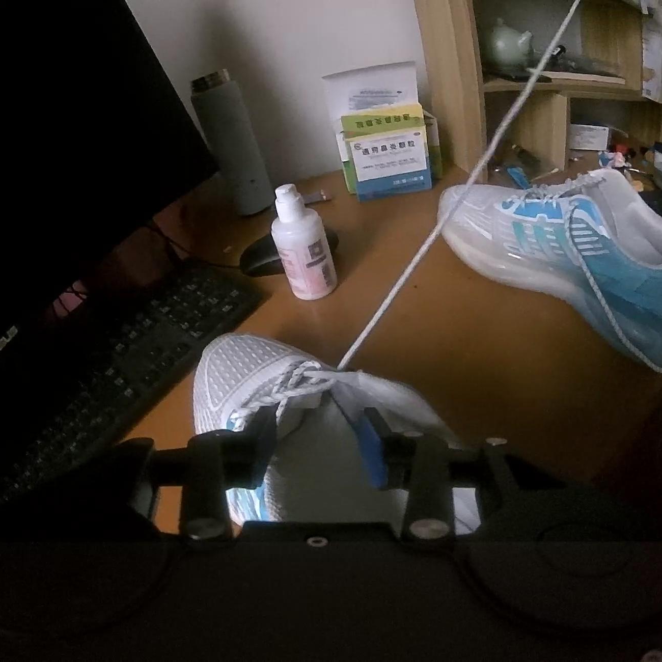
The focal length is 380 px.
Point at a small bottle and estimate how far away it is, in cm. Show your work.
Location: (299, 235)
Edge pixels: (277, 249), (325, 233)
Span in pixels = √((325 - 277)² + (249 - 233)²) = 51 px
Actual span ≈ 4.3 cm
Distance from the camera = focal length · actual span / span in pixels = 380 · 4.3 / 51 = 32.0 cm
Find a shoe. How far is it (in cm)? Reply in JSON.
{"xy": [585, 242], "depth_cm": 21.0}
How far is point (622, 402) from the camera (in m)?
0.202
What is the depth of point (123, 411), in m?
0.286
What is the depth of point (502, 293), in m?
0.304
